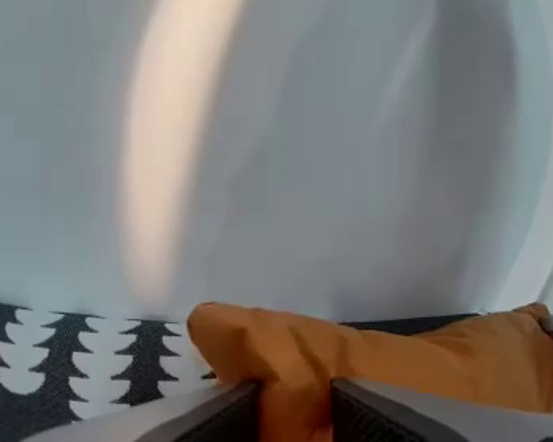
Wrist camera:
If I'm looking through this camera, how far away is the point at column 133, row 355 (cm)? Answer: 14.8 cm
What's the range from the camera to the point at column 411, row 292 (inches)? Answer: 10.9 in
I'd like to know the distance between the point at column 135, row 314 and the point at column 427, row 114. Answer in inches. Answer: 13.6 in
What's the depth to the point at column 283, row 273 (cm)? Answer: 21.6 cm
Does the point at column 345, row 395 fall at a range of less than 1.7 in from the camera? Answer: no
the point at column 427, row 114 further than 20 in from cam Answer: no
